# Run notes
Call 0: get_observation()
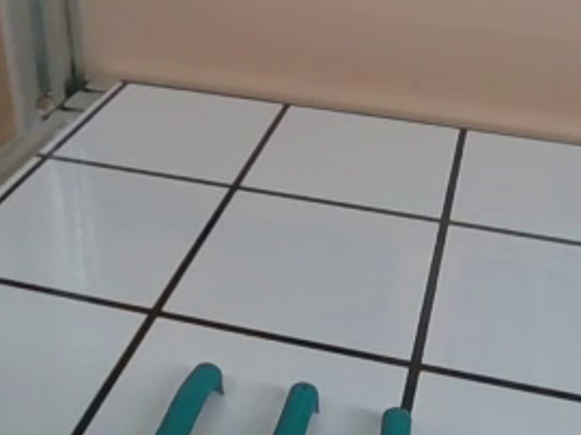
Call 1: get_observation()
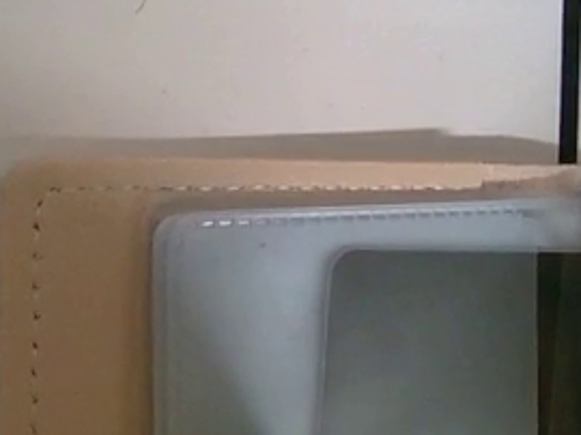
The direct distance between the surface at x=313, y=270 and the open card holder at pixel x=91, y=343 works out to 1.0 in.
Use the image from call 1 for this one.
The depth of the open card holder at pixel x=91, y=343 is 3.5 in.
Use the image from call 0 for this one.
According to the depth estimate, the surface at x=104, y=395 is 11.3 in from the camera.
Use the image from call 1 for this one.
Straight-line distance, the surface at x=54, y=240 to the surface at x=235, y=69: 1.1 in.
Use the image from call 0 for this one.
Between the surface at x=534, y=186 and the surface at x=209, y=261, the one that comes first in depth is the surface at x=209, y=261.
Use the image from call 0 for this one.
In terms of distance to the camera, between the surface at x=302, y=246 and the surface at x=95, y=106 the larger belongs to the surface at x=95, y=106.
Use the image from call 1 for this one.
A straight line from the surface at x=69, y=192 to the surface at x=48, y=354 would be 0.7 in long.
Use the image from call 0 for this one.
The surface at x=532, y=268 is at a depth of 14.1 in.
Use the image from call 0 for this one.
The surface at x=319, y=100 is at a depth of 20.7 in.
